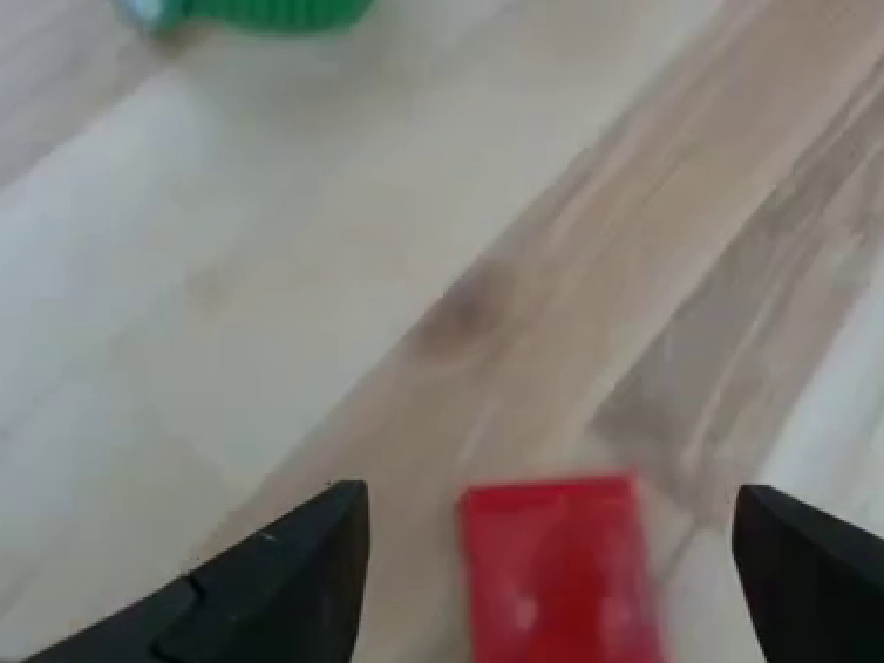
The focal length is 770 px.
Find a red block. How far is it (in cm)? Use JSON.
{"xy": [568, 629], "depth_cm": 15.2}
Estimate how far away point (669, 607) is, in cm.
16.0
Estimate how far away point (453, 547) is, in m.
0.157
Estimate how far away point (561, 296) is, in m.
0.179
